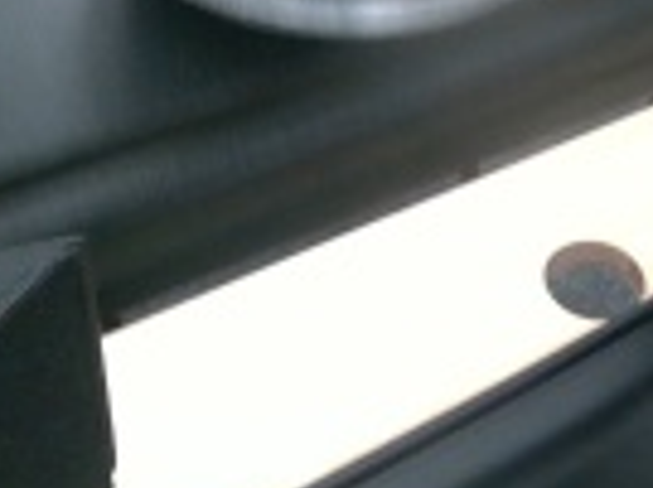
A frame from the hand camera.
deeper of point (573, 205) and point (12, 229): point (573, 205)
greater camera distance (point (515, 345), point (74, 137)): point (515, 345)
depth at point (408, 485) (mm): 408
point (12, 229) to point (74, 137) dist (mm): 21
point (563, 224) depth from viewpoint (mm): 505
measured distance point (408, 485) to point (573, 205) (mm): 178
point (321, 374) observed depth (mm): 451
